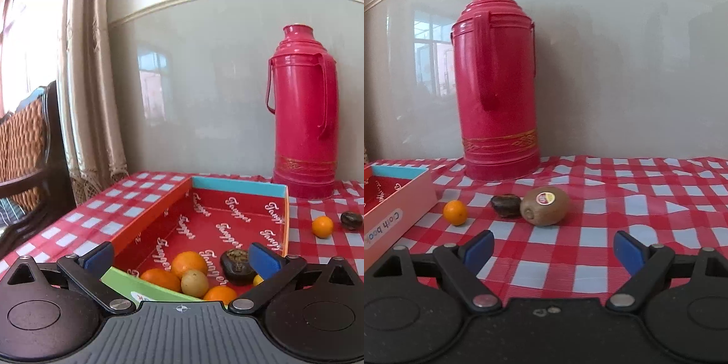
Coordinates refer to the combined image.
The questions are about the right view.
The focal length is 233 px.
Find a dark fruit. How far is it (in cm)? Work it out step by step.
Location: (506, 206)
Endpoints: (505, 194), (505, 218)
Size in pixels = 218 - 194 = 24 px
Physical size: about 3.0 cm
Distance = focal length * physical size / size in pixels = 233 * 3.0 / 24 = 29.1 cm
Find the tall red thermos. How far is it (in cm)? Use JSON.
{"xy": [496, 92], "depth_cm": 33.2}
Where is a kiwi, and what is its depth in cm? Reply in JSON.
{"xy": [544, 206], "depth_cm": 25.3}
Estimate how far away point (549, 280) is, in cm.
19.6
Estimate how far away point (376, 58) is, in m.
0.484
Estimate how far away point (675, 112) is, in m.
0.441
